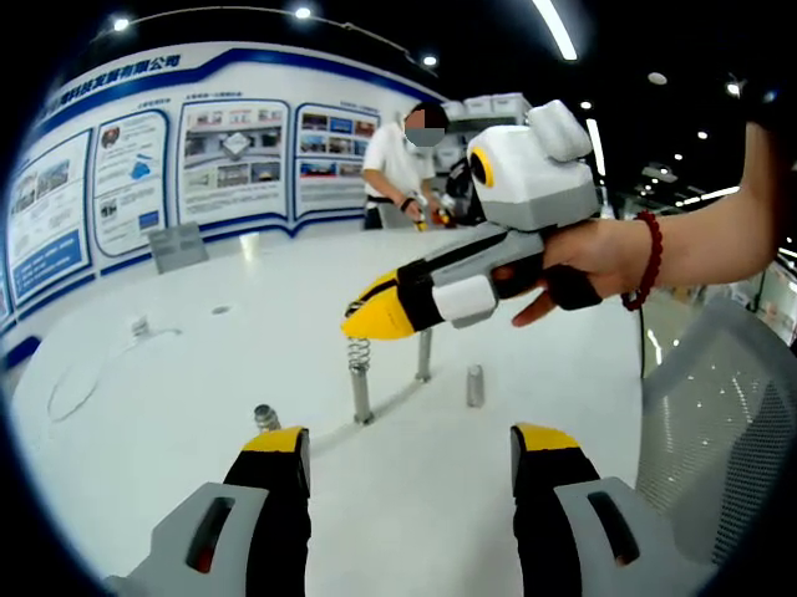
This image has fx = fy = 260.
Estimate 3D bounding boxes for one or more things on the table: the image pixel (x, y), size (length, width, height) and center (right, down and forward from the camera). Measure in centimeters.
1. metal cylinder: [364, 416]; [1.4, 0.5, 5.5]; [-2.9, 8.1, 19.6] cm

